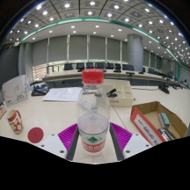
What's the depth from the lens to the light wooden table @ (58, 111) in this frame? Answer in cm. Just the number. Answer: 37.5
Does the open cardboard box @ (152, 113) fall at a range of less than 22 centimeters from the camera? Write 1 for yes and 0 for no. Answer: 0
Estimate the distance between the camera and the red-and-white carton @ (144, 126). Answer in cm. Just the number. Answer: 22.2
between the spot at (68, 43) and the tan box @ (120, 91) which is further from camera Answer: spot at (68, 43)
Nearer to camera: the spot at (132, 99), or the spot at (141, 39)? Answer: spot at (132, 99)
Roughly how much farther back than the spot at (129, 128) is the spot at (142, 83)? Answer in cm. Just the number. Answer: 167.8
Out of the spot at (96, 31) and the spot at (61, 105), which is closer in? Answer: spot at (61, 105)
